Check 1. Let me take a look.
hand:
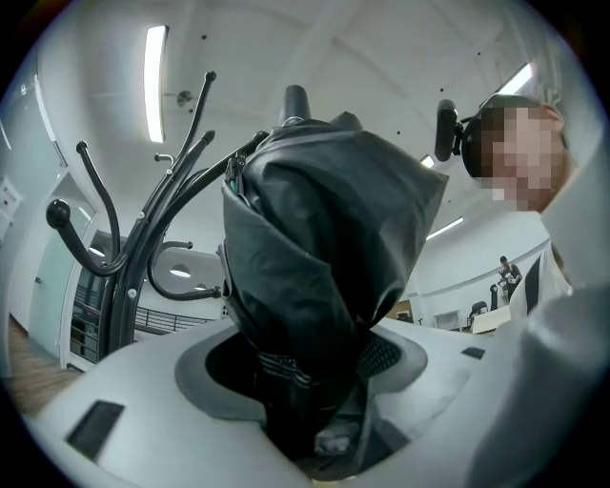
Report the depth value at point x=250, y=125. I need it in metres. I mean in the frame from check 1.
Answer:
1.87
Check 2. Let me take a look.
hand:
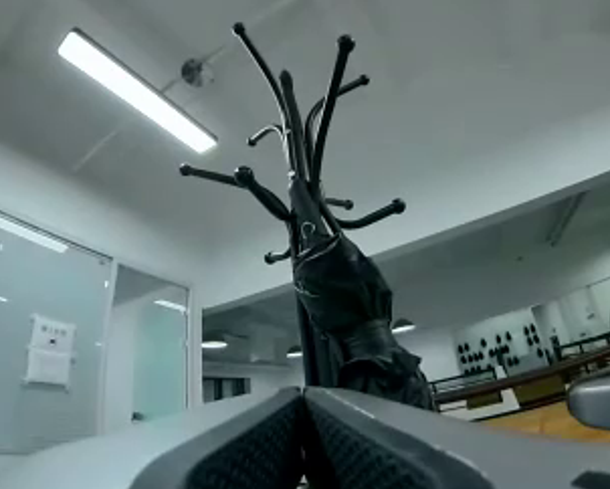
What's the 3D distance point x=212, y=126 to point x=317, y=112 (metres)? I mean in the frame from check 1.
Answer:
1.72
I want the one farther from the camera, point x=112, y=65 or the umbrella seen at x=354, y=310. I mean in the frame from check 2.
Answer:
point x=112, y=65
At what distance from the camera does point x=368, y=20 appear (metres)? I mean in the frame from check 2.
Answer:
2.37
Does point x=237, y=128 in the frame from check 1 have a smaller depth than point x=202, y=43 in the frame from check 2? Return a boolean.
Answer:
True
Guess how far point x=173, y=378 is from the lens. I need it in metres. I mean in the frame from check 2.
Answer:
2.98
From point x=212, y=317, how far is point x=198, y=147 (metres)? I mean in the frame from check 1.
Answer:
8.37
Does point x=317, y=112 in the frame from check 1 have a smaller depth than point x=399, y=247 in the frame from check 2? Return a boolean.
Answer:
True
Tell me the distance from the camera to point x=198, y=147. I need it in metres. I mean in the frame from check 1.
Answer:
0.25
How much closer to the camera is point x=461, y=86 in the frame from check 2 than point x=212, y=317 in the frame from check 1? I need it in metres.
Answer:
3.18
